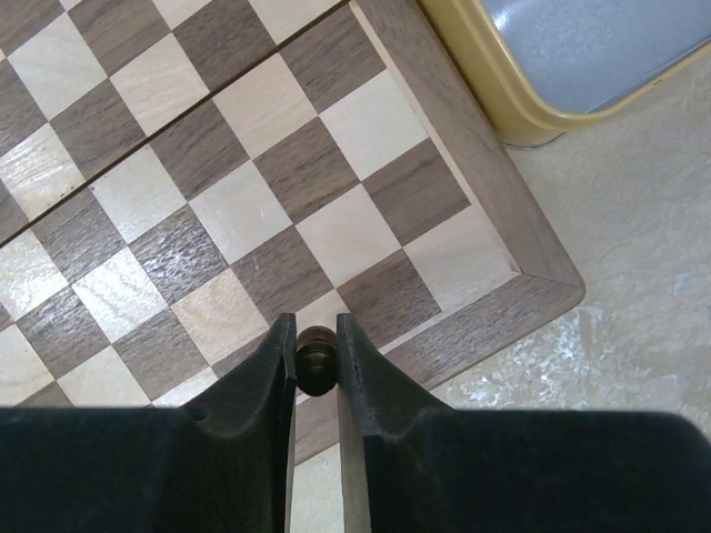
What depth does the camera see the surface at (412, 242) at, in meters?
about 0.189m

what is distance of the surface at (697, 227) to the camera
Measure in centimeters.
about 21.3cm

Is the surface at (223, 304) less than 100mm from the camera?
no

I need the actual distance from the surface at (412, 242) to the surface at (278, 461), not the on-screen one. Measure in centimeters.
about 12.4cm

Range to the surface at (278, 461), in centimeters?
about 7.7cm

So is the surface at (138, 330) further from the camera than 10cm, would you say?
yes

